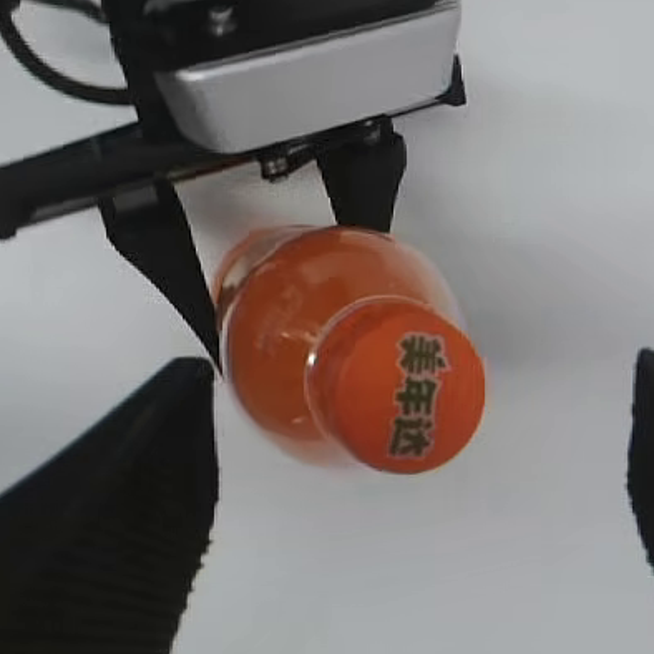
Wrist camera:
<question>If the hand keeps moving straight where it points, how far until the fingertips are level with the cap at (402, 385)?</question>
<answer>Roughly 20mm.</answer>
<question>sideways offset the cap at (402, 385) vs gripper</question>
<answer>5mm to the left.</answer>
